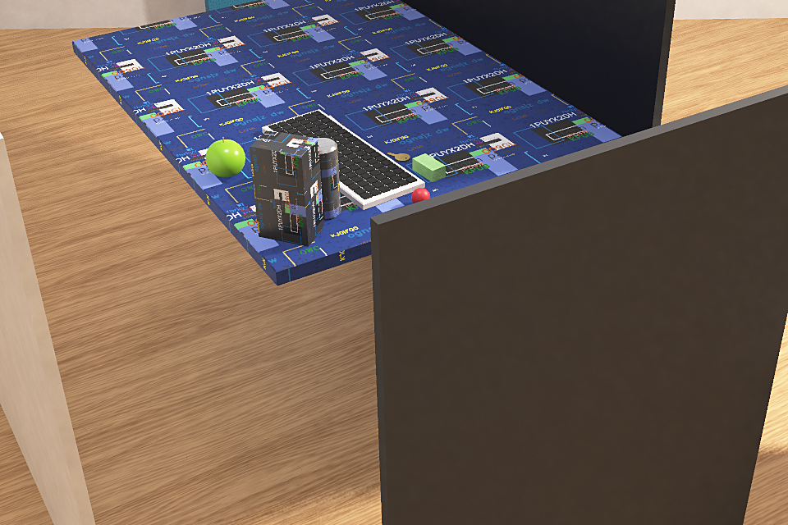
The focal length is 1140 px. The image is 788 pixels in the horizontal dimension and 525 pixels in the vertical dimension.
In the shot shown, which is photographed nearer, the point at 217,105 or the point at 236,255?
the point at 217,105

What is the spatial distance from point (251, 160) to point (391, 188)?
28.3 centimetres

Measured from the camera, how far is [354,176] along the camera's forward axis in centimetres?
203.0

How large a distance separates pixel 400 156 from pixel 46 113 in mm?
2205

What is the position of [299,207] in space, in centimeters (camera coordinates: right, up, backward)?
(-15.2, 8.7, -183.5)

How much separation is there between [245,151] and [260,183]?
33.0 cm

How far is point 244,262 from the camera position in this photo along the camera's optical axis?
314.4 cm

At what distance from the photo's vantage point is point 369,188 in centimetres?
199.3

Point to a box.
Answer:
(287, 187)

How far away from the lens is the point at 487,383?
5.361ft

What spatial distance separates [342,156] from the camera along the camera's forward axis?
209.3cm

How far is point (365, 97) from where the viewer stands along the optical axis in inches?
91.85

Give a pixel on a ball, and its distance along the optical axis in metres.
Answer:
(419, 195), 1.950 metres

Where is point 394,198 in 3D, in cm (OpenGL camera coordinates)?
(0.1, 11.1, -199.4)

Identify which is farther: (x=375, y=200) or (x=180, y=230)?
(x=180, y=230)

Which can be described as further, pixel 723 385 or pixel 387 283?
pixel 723 385

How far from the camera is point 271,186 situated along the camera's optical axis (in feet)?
6.014

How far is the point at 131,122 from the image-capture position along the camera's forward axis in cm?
386.3

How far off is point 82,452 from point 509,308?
1.320 meters
